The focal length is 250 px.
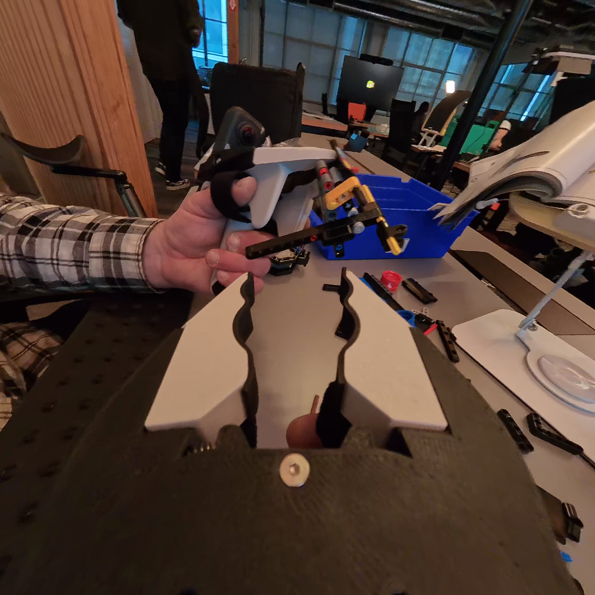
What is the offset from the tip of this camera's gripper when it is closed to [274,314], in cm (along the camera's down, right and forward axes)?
(3.7, -3.1, 17.2)

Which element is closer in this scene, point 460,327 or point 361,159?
point 460,327

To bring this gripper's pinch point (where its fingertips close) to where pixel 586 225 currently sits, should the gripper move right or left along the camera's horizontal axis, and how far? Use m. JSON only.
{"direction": "right", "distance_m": 0.262}

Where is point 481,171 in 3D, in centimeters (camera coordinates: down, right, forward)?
(-18.7, 27.3, 37.0)

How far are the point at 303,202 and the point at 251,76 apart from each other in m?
1.033

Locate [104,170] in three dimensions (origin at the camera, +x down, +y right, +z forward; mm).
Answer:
(-242, -367, 475)

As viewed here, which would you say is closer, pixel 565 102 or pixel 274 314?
pixel 274 314

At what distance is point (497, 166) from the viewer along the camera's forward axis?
0.338 meters

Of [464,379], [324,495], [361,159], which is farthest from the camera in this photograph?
[361,159]

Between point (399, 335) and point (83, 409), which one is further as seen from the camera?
point (83, 409)

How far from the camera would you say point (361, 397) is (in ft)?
0.222

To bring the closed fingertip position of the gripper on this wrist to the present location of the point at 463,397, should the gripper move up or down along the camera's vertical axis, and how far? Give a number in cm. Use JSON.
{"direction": "down", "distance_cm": 4.2}

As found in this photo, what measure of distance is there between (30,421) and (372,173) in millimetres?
1076

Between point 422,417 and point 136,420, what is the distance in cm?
7.1

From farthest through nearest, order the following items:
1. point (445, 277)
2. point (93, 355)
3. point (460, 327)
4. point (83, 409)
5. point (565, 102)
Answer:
point (565, 102) > point (445, 277) > point (460, 327) > point (93, 355) > point (83, 409)

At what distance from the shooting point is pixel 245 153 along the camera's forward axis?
0.193 meters

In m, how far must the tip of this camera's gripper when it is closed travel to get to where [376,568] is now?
0.128

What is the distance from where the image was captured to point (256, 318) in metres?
0.316

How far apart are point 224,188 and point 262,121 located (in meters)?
1.003

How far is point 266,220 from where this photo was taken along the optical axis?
0.194 metres

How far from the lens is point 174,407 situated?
65mm

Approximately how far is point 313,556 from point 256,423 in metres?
0.195

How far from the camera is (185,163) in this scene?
11.053 ft

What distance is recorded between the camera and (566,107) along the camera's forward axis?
4.643 ft

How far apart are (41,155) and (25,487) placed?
21.05 inches

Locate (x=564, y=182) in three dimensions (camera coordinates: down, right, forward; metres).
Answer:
(-0.107, 0.249, 0.233)

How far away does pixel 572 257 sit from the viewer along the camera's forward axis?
1.436 meters
